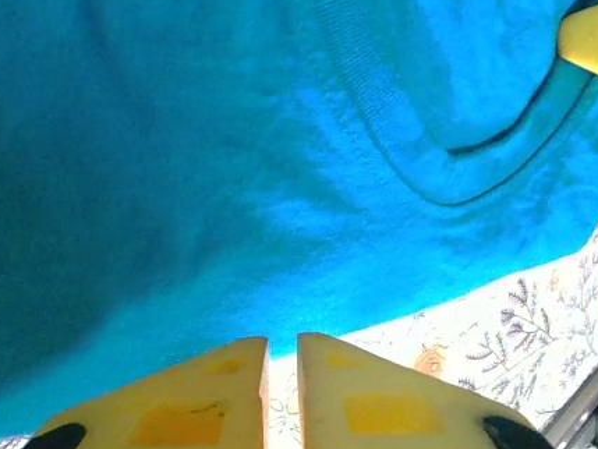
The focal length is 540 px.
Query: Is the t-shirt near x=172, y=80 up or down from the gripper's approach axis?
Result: up
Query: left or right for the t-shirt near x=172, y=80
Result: left
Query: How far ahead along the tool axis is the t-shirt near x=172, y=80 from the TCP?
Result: about 4.3 centimetres
